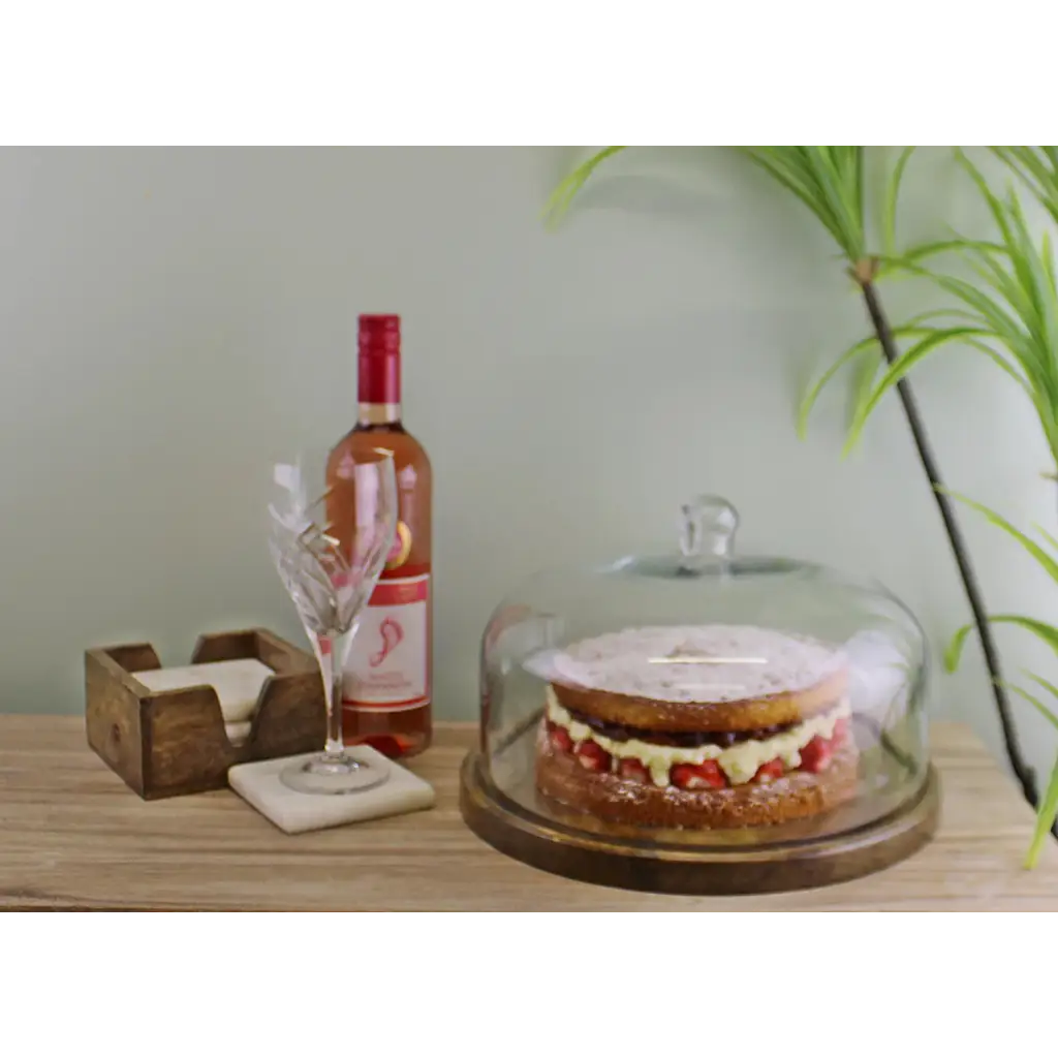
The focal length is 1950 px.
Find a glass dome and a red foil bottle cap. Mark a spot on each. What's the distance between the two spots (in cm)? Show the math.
Glass dome: pixel (703, 696), depth ≈ 115.4 cm
Red foil bottle cap: pixel (379, 360), depth ≈ 130.5 cm
Gap in the image plane ≈ 29.4 cm
Depth gap = 130.5 - 115.4 = 15.1 cm
Total distance = √(gap in the image plane² + depth gap²) = √(29.4² + 15.1²) = 33.1 cm
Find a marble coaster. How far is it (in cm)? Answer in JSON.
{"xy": [327, 805], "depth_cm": 121.0}
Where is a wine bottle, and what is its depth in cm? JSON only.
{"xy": [404, 572], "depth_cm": 131.3}
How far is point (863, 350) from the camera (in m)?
1.43
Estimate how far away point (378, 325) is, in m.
1.30
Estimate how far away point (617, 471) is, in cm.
145.4
